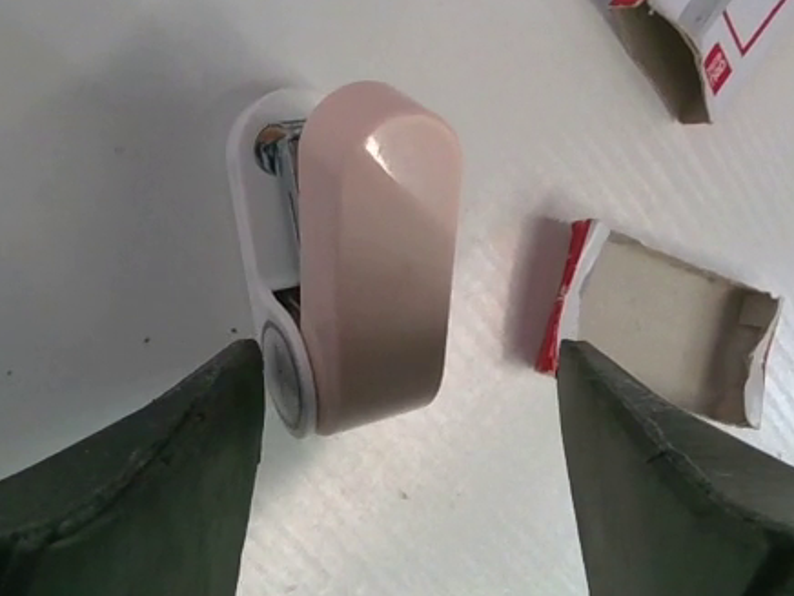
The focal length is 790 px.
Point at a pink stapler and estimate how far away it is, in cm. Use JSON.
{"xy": [343, 161], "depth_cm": 11.3}
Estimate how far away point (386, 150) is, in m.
0.115
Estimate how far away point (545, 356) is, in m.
0.185
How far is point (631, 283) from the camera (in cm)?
20.3
